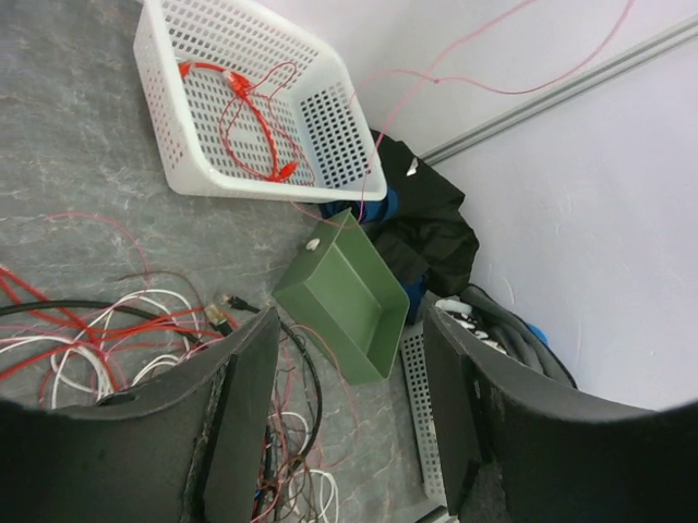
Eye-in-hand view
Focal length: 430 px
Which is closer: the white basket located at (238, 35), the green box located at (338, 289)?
the white basket

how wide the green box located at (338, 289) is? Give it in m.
about 0.211m

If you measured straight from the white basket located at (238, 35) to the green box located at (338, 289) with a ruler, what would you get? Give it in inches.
about 15.2in

